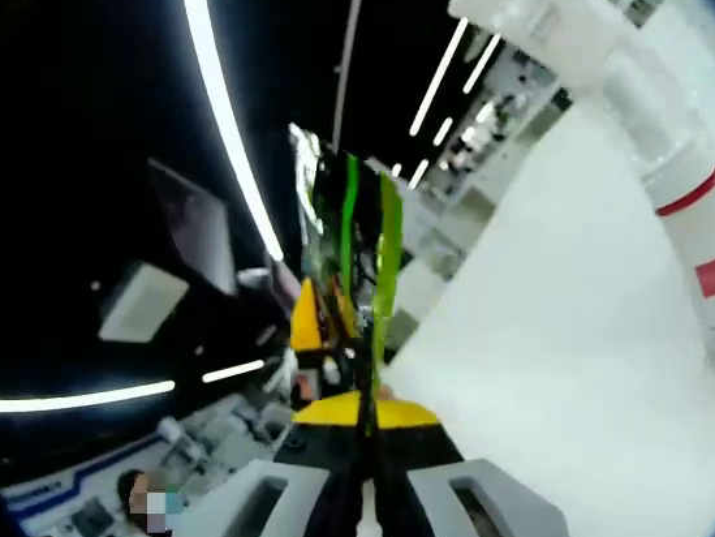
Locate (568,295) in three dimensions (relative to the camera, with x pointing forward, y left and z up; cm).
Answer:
(18.1, -17.5, -2.1)

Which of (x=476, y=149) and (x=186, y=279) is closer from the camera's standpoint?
(x=186, y=279)

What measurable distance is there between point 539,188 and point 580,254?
0.320 m

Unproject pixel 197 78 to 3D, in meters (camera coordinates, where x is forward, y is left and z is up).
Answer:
(1.472, 1.240, 1.445)

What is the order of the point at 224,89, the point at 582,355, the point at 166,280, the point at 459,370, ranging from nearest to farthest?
the point at 582,355
the point at 459,370
the point at 224,89
the point at 166,280

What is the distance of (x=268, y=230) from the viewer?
3597mm

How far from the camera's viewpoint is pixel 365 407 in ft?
0.319

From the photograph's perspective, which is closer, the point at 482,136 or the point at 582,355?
the point at 582,355

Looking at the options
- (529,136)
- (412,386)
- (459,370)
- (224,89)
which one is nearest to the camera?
(459,370)

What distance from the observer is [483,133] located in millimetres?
4173

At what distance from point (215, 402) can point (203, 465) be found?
150.2 cm

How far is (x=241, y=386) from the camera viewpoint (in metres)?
5.126

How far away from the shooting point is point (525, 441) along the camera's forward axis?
121 millimetres

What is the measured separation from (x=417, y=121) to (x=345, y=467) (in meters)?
5.653

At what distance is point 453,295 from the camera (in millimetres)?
515

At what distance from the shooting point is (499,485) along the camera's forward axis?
0.146 ft

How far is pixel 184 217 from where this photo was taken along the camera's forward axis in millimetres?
755

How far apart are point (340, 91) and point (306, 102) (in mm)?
467

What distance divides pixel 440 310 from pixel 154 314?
10.374 feet

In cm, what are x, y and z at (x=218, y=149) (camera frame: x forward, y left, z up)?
(221.1, 132.9, 112.9)

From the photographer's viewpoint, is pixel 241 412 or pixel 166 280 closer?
pixel 166 280

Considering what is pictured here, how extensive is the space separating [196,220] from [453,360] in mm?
790

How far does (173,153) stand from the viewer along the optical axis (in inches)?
71.20
